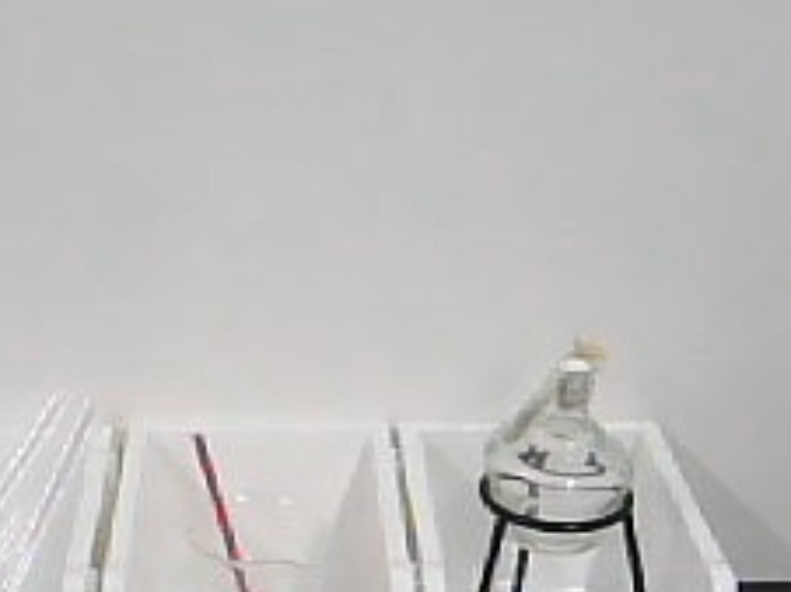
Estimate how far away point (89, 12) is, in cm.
91.7
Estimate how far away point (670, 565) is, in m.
0.918
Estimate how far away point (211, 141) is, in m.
0.946
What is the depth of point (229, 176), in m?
0.956
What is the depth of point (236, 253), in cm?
97.4
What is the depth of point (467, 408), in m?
1.013
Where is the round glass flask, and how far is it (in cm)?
(558, 478), 92.6 cm
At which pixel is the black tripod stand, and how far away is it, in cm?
(502, 527), 101.7 cm
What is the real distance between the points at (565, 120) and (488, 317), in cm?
12.0
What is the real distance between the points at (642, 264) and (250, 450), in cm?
25.0
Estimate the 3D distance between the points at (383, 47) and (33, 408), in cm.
28.9
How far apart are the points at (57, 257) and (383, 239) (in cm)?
18.3
